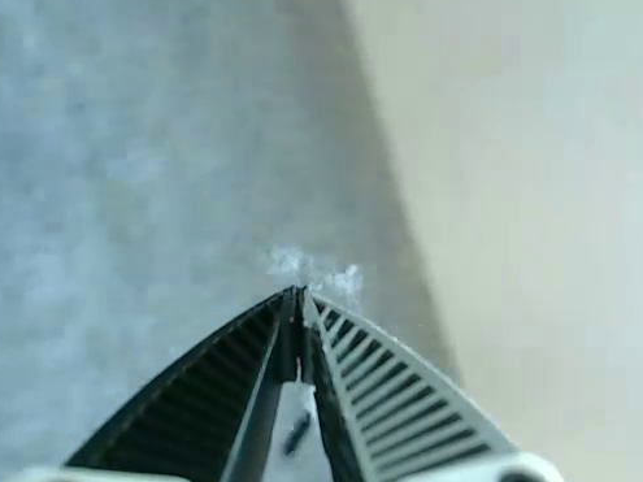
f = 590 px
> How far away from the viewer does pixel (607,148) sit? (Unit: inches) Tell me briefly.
The distance from the camera to pixel (607,148) is 16 in.
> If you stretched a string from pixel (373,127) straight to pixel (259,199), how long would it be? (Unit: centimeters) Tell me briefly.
The real-world distance between pixel (373,127) and pixel (259,199) is approximately 20 cm.
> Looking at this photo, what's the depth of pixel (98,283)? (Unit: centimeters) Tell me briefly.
Measured from the camera, pixel (98,283) is 20 cm away.
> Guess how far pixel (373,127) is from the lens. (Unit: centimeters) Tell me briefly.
The distance from the camera to pixel (373,127) is 46 cm.
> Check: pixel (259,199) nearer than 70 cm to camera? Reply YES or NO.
YES.
